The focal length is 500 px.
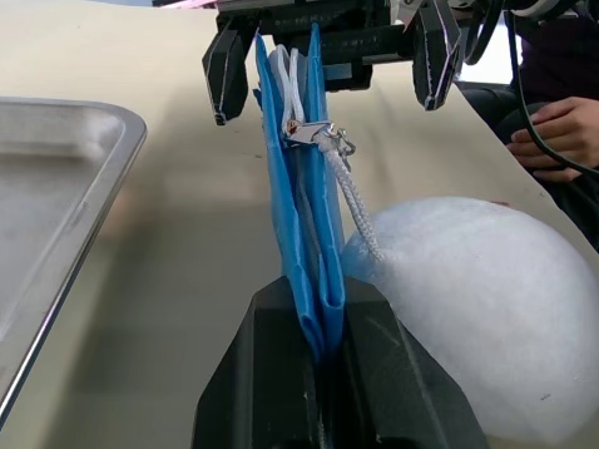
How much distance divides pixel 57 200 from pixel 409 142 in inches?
8.31

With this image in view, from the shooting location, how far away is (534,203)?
0.864 feet

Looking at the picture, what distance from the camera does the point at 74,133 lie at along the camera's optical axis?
0.276 metres

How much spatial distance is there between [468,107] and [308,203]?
1.060 feet

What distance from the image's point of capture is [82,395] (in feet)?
0.463

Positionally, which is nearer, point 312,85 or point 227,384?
point 227,384

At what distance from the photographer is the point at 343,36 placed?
22.5cm

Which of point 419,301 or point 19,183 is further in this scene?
point 19,183

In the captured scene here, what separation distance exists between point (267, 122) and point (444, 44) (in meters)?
0.101

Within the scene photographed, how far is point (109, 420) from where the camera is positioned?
135 millimetres

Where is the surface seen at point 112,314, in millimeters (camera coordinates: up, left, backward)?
(-32, 66, -170)

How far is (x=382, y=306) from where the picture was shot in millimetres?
74

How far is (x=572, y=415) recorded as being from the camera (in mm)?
122

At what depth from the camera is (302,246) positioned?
83 mm

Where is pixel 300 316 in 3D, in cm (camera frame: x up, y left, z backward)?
(-1.3, 0.0, -7.1)

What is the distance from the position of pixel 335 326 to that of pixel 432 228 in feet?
0.212

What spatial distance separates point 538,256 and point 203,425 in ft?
0.322

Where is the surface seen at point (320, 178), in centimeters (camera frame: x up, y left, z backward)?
(0.9, -0.4, -9.6)

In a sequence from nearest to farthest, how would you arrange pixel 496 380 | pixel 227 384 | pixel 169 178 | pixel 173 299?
pixel 227 384
pixel 496 380
pixel 173 299
pixel 169 178

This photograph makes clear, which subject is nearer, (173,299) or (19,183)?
(173,299)

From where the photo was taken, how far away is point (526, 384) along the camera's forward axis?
0.384ft

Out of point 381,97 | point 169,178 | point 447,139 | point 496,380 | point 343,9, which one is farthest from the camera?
point 381,97

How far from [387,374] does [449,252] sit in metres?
0.064
